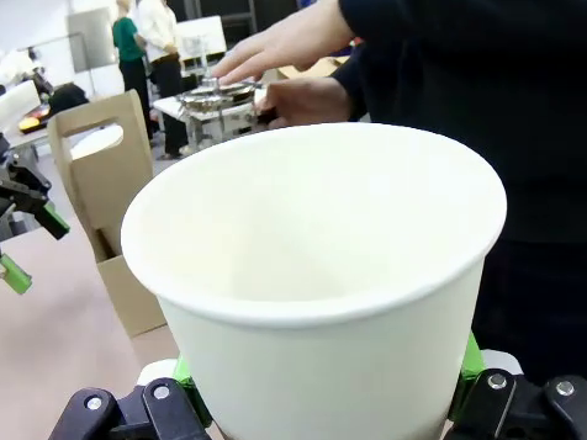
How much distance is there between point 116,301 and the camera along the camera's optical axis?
41.2cm

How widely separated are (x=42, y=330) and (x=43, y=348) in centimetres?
3.8

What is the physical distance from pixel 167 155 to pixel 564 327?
423.6 cm

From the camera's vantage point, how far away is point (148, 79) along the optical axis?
4.40 m

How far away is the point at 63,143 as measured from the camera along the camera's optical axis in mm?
414

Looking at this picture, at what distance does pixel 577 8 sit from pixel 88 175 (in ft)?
1.50

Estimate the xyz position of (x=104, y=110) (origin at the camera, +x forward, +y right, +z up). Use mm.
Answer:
(430, -197, 112)

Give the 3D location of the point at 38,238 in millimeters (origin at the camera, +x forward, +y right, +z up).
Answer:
(696, -443, -35)

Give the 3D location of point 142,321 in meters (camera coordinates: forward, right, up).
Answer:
(0.431, -0.153, -0.103)

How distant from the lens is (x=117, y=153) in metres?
0.46

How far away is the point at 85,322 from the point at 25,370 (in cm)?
9.3

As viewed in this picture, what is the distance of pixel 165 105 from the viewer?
5.766 ft

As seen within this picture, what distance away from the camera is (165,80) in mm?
4126

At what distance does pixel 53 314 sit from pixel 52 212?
0.437ft

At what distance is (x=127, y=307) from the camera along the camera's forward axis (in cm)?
42.0

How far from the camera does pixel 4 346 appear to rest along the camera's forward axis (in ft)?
1.40

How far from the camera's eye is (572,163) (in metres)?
0.28
